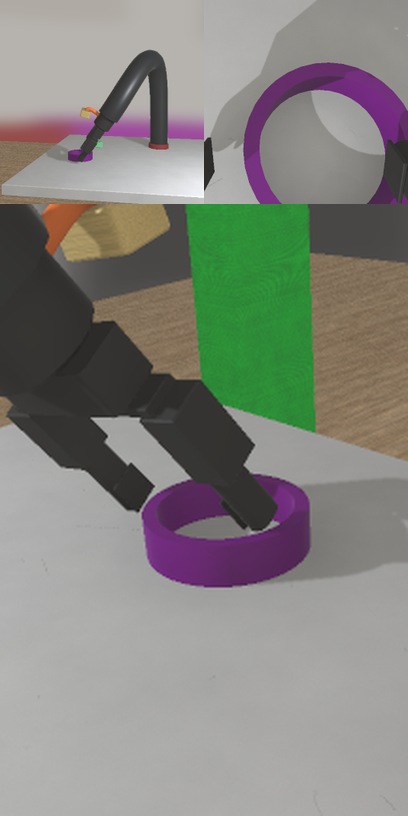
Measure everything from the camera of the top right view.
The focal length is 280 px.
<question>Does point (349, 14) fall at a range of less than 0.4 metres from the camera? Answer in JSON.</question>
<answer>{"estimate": true}</answer>
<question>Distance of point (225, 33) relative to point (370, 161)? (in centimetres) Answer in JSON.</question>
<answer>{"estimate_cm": 11.7}</answer>
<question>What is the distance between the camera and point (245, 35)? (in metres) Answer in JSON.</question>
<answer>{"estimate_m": 0.174}</answer>
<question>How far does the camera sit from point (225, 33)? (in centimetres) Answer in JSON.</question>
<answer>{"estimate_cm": 17.2}</answer>
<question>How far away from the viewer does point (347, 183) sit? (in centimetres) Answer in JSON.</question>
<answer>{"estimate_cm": 16.2}</answer>
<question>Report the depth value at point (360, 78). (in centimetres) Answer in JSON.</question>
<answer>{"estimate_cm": 15.4}</answer>
